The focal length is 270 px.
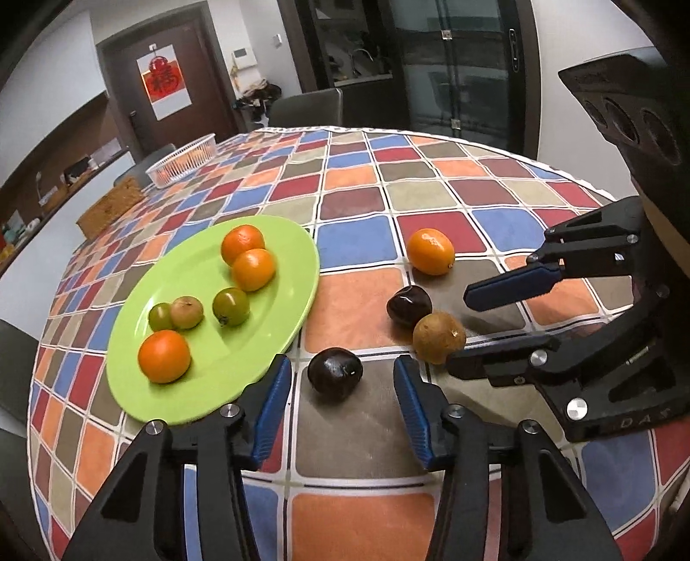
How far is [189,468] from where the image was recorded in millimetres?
116

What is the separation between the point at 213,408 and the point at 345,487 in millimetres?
80

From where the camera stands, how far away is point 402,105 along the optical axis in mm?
1182

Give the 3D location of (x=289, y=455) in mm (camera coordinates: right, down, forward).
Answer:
(-27, 85, 118)

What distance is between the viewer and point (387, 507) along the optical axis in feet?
0.30

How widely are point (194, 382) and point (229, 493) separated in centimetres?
12.3

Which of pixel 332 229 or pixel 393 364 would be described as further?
pixel 332 229

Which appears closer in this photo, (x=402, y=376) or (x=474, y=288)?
(x=402, y=376)

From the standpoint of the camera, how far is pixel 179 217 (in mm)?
388

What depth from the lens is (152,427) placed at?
0.06 metres

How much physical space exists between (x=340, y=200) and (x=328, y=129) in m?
0.42

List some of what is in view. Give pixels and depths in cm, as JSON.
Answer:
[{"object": "brown fruit", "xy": [439, 338], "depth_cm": 12.5}, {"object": "dark plum", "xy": [335, 375], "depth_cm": 12.7}, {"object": "green plate", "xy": [207, 346], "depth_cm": 17.4}, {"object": "orange", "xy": [431, 252], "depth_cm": 16.9}]

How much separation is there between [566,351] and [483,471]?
0.05 m

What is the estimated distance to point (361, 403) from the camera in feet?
0.44

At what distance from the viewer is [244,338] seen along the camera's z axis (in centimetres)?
17.1

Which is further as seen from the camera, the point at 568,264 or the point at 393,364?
the point at 393,364

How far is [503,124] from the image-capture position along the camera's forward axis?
0.87 meters

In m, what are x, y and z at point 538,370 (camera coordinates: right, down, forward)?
(0.068, 0.027, 0.071)
